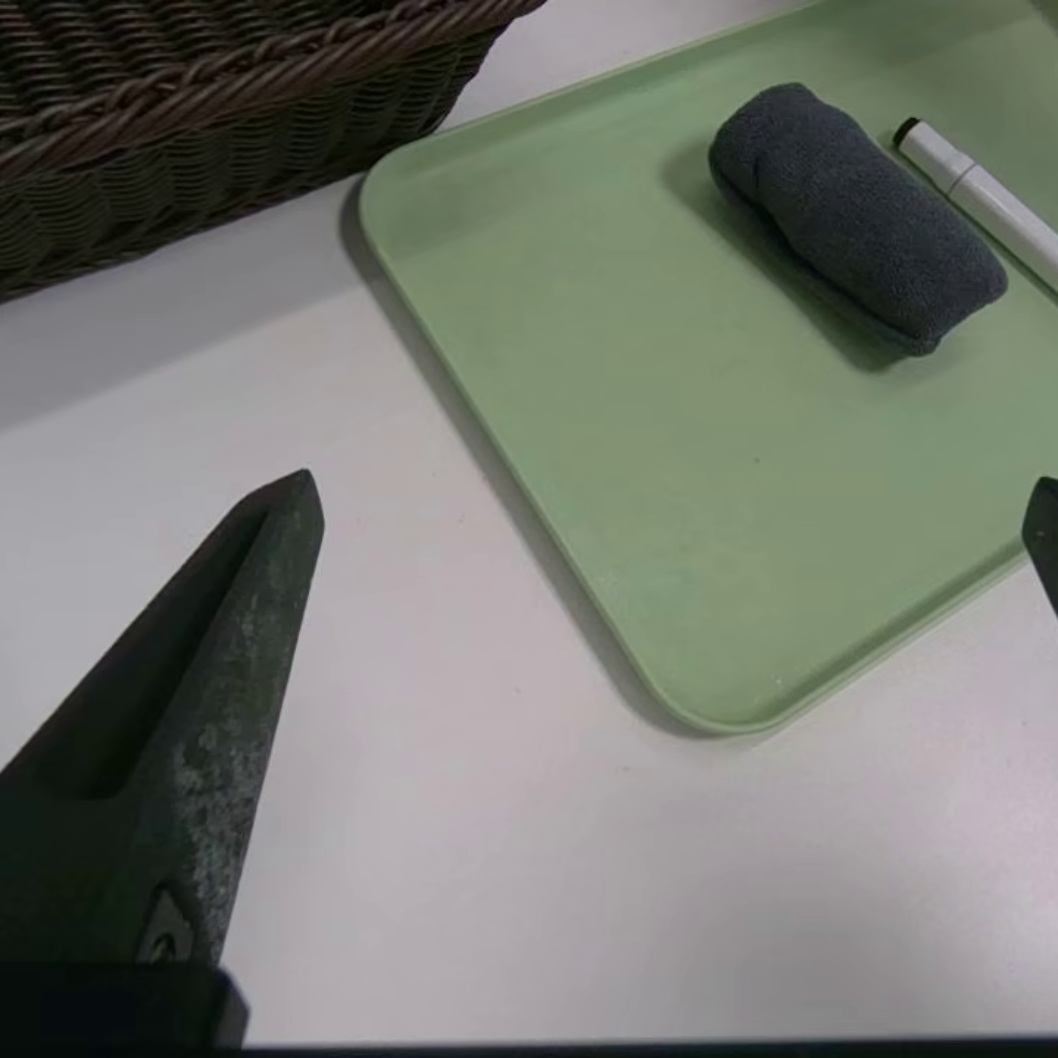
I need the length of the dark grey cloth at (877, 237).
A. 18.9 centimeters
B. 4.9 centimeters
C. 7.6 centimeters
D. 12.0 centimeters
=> D
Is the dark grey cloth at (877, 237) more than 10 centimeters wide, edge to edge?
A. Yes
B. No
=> B
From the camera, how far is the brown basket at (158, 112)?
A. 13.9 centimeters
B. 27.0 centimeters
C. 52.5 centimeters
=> B
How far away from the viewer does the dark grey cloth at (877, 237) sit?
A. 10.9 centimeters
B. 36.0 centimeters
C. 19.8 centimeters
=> B
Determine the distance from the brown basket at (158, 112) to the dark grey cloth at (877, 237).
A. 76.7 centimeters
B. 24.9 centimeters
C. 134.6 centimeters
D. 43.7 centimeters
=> B
